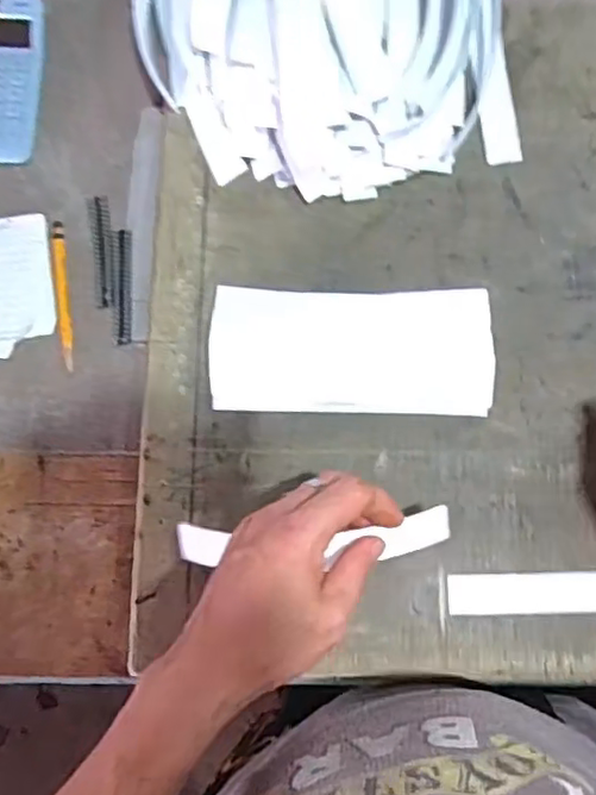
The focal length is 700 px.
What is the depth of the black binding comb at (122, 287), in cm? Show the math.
Opposite edges: (123, 229), (122, 344)
Actual size across the line of sight ≈ 8.8 cm
Size in pixels = √((123 − 122)² + (344 − 229)²) = 115 px
Depth = focal length × actual size / size in pixels = 700 × 8.8 / 115 = 53.6 cm
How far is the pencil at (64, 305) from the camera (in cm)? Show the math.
Opposite edges: (56, 221), (68, 371)
Actual size across the line of sight ≈ 11.4 cm
Size in pixels = √((68 − 56)² + (371 − 221)²) = 150 px
Depth = focal length × actual size / size in pixels = 700 × 11.4 / 150 = 53.2 cm
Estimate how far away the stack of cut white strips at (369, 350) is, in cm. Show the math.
Opposite edges: (208, 348), (495, 354)
Actual size across the line of sight ≈ 20.4 cm
Size in pixels = √((495 − 208)² + (354 − 348)²) = 287 px
Depth = focal length × actual size / size in pixels = 700 × 20.4 / 287 = 49.8 cm
